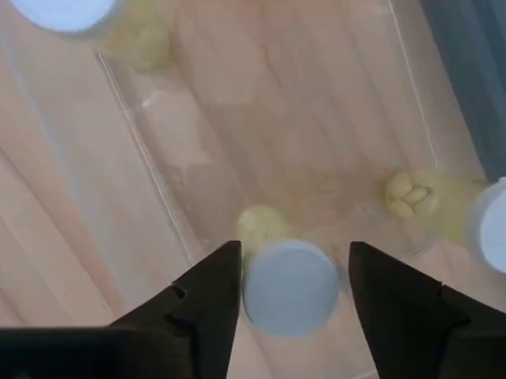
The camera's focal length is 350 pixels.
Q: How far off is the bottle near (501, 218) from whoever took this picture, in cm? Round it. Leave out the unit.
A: 9
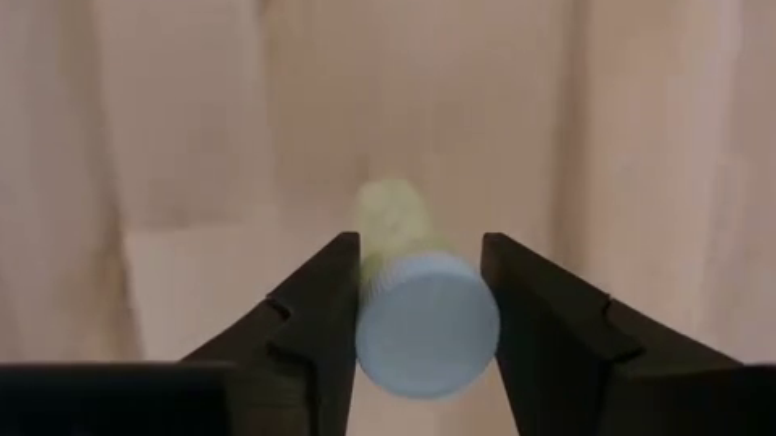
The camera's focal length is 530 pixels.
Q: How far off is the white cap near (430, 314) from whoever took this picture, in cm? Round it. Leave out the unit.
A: 8
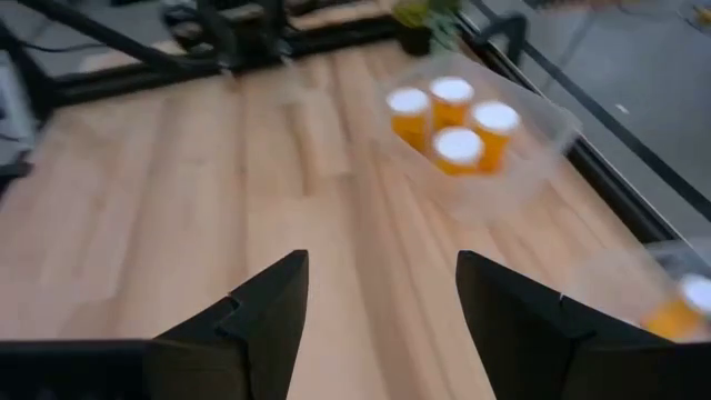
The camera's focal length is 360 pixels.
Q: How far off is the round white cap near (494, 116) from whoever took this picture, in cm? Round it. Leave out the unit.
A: 37
